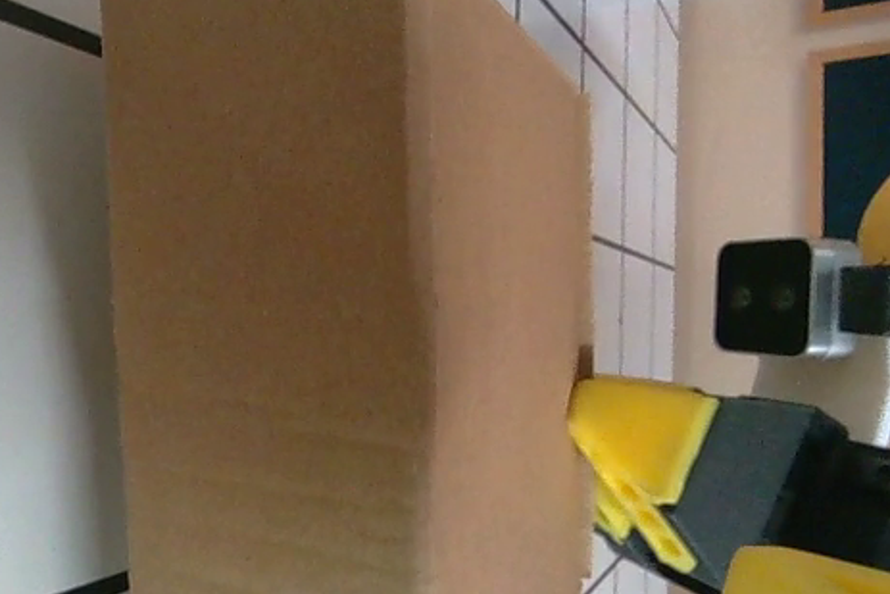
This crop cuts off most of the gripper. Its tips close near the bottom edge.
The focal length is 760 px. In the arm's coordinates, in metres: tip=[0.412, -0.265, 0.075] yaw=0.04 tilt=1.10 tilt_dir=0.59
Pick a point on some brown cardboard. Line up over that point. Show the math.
Brown cardboard: pixel (350, 152)
Going straight down, the gripper lands at: (22, 515)
Error right in the image ~ 0.006 m
Error up in the image ~ 0.055 m
Image right, in the arm's axes = (cos(yaw), sin(yaw)) = (cos(0.04), sin(0.04)) = (0.999, 0.040)
Image up, in the arm's axes = (-sin(yaw), cos(yaw)) = (-0.040, 0.999)
Move = error right * image right + error up * image up = 0.006 * (0.999, 0.040) + 0.055 * (-0.040, 0.999) = (0.004, 0.055) m
New position = tip + move = (0.412, -0.265) + (0.004, 0.055) = (0.416, -0.210) m
Length of the move = sqrt(0.004**2 + 0.055**2) = 0.055 m
Lined up already (within 0.02 m)? 0.055 >= 0.02, so no
